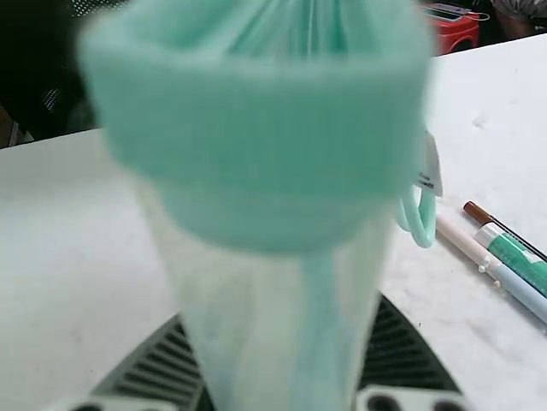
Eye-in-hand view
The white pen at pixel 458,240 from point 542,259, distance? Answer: 5.5 cm
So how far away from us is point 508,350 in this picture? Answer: 23.2 cm
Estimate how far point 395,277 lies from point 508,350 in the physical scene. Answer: 7.7 cm
